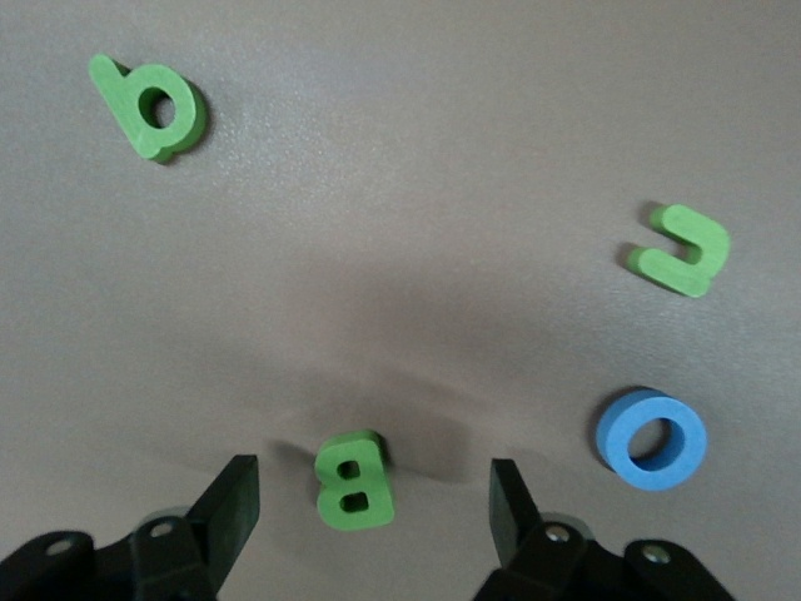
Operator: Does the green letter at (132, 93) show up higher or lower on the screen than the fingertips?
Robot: higher
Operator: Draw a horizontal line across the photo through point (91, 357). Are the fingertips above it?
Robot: nope
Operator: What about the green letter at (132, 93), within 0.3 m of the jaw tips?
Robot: yep
